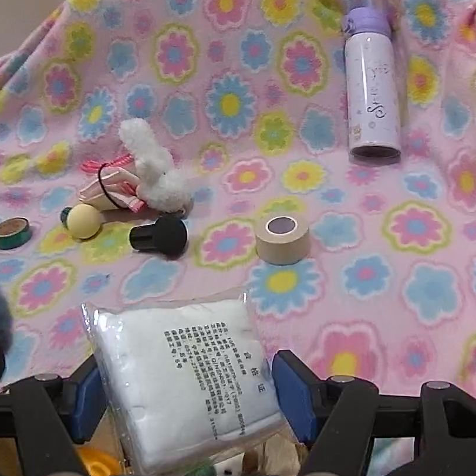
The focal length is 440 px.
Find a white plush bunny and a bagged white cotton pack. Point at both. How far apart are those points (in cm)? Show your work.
White plush bunny: pixel (156, 170), depth ≈ 45.0 cm
Bagged white cotton pack: pixel (185, 375), depth ≈ 11.8 cm
Gap across the image ≈ 12.6 cm
Depth gap = 45.0 - 11.8 = 33.2 cm
Total distance = √(gap across the image² + depth gap²) = √(12.6² + 33.2²) = 35.5 cm
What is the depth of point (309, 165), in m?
0.506
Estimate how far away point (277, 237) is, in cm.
37.0
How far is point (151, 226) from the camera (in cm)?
42.9
